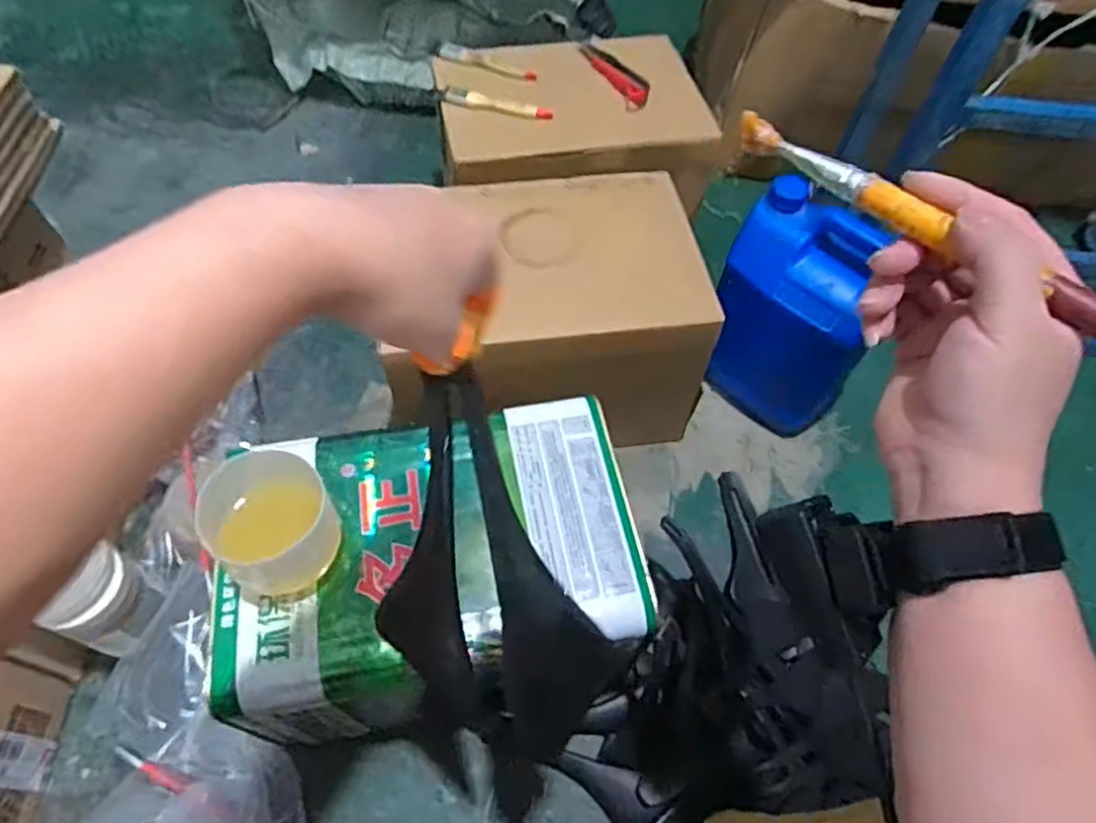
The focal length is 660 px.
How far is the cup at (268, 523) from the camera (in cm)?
51.6
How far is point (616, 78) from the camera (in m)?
0.893
